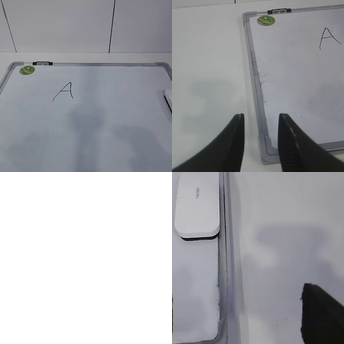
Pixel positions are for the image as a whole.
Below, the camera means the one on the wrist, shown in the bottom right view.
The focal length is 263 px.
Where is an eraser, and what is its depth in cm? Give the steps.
Position in the image: (197, 204)
Opposite edges: (175, 203), (218, 203)
Apparent size = 218 - 175 = 43 px
True size ≈ 6.2 cm
Distance from the camera = focal length × true size / apparent size = 263 × 6.2 / 43 = 37.9 cm
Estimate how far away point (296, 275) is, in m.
0.341
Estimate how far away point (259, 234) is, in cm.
38.0
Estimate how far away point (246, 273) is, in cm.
34.4
